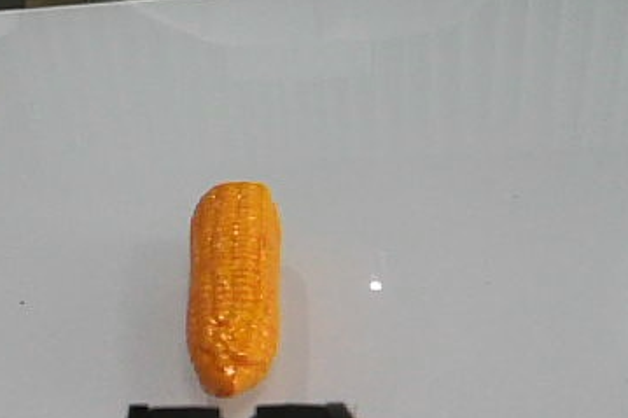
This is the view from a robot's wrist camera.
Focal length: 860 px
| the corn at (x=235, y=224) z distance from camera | 40.0 cm |
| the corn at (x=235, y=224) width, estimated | 3.8 cm |
